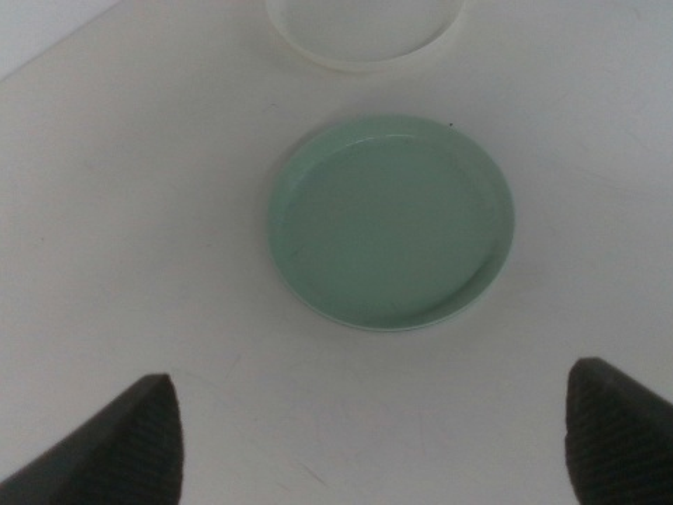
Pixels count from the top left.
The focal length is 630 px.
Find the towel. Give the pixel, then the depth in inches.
I don't see any towel in this image.
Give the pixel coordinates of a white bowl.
(361, 31)
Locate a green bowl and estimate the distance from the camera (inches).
(389, 222), 19.8 inches
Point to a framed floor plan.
I'd need a view that shows the framed floor plan, and this one doesn't.
